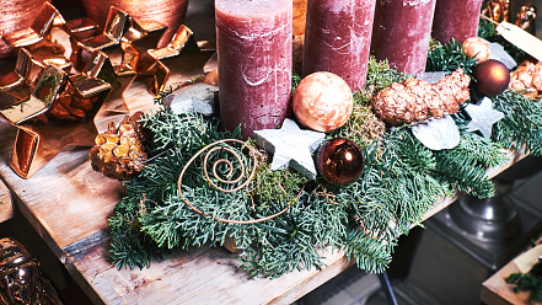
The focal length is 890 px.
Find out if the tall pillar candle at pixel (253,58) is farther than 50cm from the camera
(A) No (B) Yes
(B)
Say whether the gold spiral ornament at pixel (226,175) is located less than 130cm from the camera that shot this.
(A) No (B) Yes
(B)
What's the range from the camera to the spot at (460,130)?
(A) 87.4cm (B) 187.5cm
(A)
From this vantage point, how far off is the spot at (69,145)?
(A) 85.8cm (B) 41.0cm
(A)
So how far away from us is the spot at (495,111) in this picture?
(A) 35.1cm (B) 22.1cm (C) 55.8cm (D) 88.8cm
(D)
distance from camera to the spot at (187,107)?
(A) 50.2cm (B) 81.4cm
(B)
